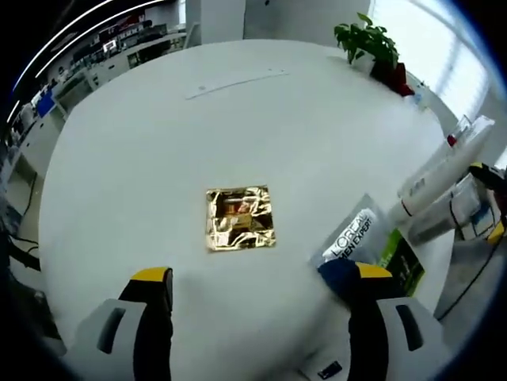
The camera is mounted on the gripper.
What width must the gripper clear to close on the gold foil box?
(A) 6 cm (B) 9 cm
A
